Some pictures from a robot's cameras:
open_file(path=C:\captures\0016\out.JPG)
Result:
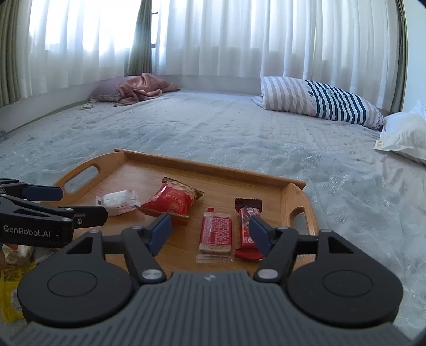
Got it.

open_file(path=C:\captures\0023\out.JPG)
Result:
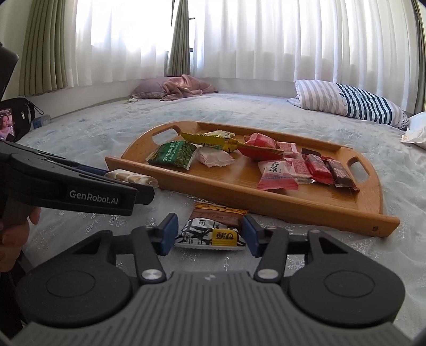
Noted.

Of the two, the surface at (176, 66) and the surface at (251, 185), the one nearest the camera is the surface at (251, 185).
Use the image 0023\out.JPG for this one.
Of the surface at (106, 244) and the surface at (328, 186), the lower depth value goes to the surface at (106, 244).
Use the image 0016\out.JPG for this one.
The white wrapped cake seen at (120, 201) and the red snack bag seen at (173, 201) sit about 7.9 centimeters from each other.
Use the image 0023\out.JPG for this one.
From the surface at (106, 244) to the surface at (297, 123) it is 67.2 centimeters.
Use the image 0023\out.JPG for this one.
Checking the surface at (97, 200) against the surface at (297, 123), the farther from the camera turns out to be the surface at (297, 123).
